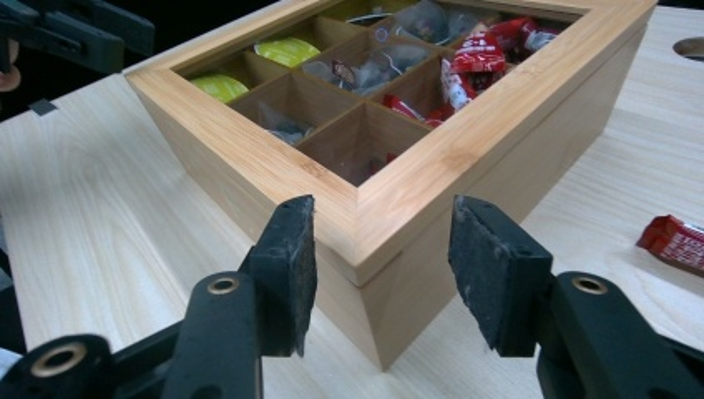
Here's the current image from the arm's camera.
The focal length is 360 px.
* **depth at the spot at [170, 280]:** 0.22 m.
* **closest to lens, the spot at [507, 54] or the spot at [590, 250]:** The spot at [590, 250].
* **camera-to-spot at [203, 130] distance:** 0.17 m.
